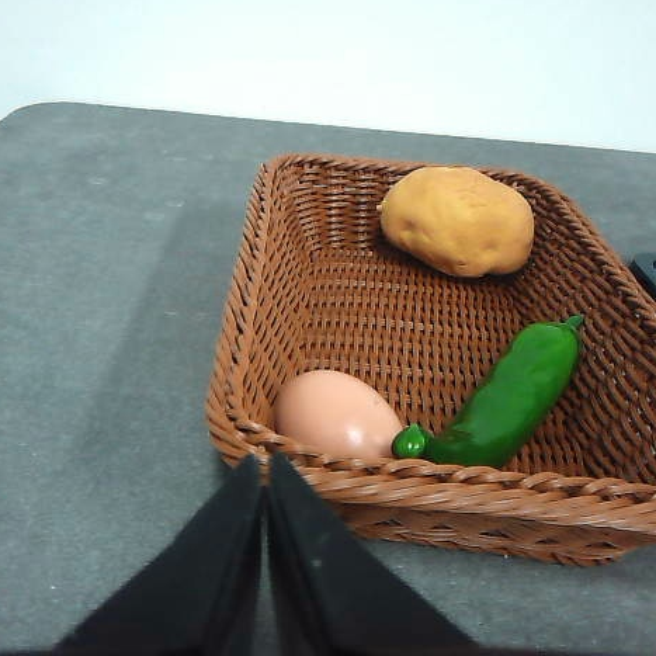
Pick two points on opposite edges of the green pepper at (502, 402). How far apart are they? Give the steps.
True size: about 3.1 cm
Opposite edges: (483, 380), (530, 436)
Apparent size = sqrt((530 - 483)^2 + (436 - 380)^2) = 73 px
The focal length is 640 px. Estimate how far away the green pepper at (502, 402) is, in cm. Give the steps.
Depth = focal length * true size / apparent size = 640 * 3.1 / 73 = 27.2 cm
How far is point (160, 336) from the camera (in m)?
0.363
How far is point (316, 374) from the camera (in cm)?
27.8
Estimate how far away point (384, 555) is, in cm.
25.1
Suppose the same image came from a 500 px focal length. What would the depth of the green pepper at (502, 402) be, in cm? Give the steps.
Depth = focal length * true size / apparent size = 500 * 3.1 / 73 = 21.2 cm
